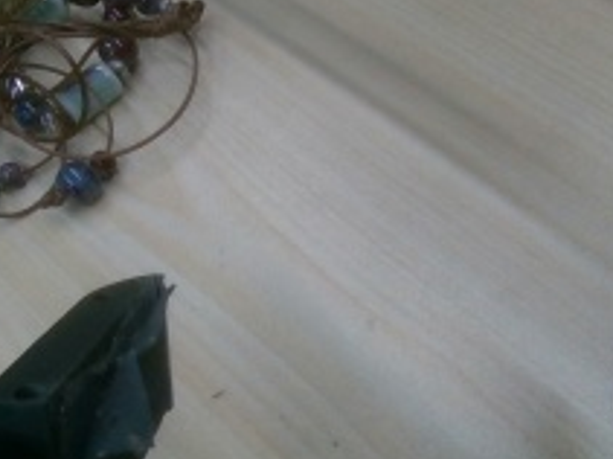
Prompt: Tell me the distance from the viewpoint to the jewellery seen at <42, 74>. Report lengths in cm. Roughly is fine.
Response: 17

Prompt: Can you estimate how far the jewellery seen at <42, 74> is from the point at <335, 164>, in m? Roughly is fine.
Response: 0.08

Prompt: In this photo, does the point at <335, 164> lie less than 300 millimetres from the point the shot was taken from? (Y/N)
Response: Y

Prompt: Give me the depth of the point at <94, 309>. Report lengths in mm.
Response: 85

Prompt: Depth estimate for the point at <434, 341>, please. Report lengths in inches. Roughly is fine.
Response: 5

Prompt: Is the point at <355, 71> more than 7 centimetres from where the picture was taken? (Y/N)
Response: Y

